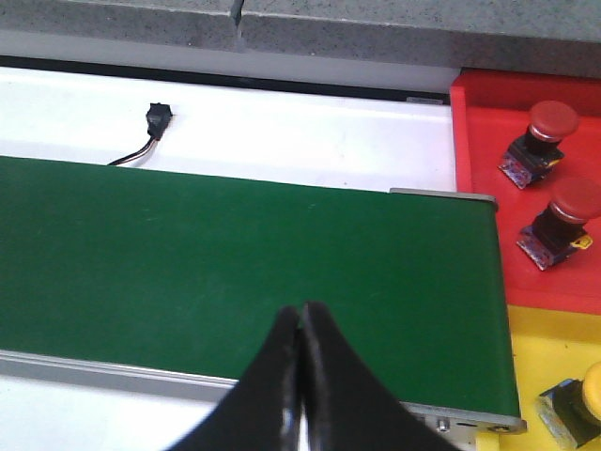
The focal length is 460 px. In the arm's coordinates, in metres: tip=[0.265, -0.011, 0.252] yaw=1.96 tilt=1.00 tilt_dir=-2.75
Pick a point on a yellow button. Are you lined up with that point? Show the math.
Yellow button: at (592, 385)
Spot straight below the gripper: below the image
Offset right in the image ≈ 0.159 m
Offset up in the image ≈ 0.034 m
Image right, in the arm's axes = (cos(yaw), sin(yaw)) = (cos(1.96), sin(1.96)) = (-0.379, 0.925)
Image up, in the arm's axes = (-sin(yaw), cos(yaw)) = (-0.925, -0.379)
Move = offset right · image right + offset up · image up = 0.159 · (-0.379, 0.925) + 0.034 · (-0.925, -0.379) = (-0.092, 0.134) m
Goal = tip + move = (0.265, -0.011) + (-0.092, 0.134) = (0.173, 0.123) m
Length of the move = √((-0.092)² + 0.134²) = 0.163 m
Lined up (within 0.02 m)? 0.163 ≥ 0.02, so no
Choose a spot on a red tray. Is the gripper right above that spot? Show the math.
Red tray: at (491, 102)
Spot straight below the gripper: below the image
Offset right in the image ≈ 0.194 m
Offset up in the image ≈ 0.333 m
Image right, in the arm's axes = (cos(yaw), sin(yaw)) = (cos(1.96), sin(1.96)) = (-0.379, 0.925)
Image up, in the arm's axes = (-sin(yaw), cos(yaw)) = (-0.925, -0.379)
Move = offset right · image right + offset up · image up = 0.194 · (-0.379, 0.925) + 0.333 · (-0.925, -0.379) = (-0.382, 0.053) m
Goal = tip + move = (0.265, -0.011) + (-0.382, 0.053) = (-0.117, 0.042) m
Length of the move = √((-0.382)² + 0.053²) = 0.386 m
Lined up (within 0.02 m)? 0.386 ≥ 0.02, so no
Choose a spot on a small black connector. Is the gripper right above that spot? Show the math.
Small black connector: at (160, 115)
Spot straight below the gripper: below the image
Offset right in the image ≈ -0.144 m
Offset up in the image ≈ 0.320 m
Image right, in the arm's axes = (cos(yaw), sin(yaw)) = (cos(1.96), sin(1.96)) = (-0.379, 0.925)
Image up, in the arm's axes = (-sin(yaw), cos(yaw)) = (-0.925, -0.379)
Move = offset right · image right + offset up · image up = -0.144 · (-0.379, 0.925) + 0.320 · (-0.925, -0.379) = (-0.241, -0.254) m
Goal = tip + move = (0.265, -0.011) + (-0.241, -0.254) = (0.024, -0.265) m
Length of the move = √((-0.241)² + (-0.254)²) = 0.350 m
Lined up (within 0.02 m)? 0.350 ≥ 0.02, so no
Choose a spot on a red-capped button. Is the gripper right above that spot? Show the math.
Red-capped button: at (554, 117)
Spot straight below the gripper: below the image
Offset right in the image ≈ 0.202 m
Offset up in the image ≈ 0.242 m
Image right, in the arm's axes = (cos(yaw), sin(yaw)) = (cos(1.96), sin(1.96)) = (-0.379, 0.925)
Image up, in the arm's axes = (-sin(yaw), cos(yaw)) = (-0.925, -0.379)
Move = offset right · image right + offset up · image up = 0.202 · (-0.379, 0.925) + 0.242 · (-0.925, -0.379) = (-0.300, 0.095) m
Goal = tip + move = (0.265, -0.011) + (-0.300, 0.095) = (-0.035, 0.084) m
Length of the move = √((-0.300)² + 0.095²) = 0.315 m
Lined up (within 0.02 m)? 0.315 ≥ 0.02, so no
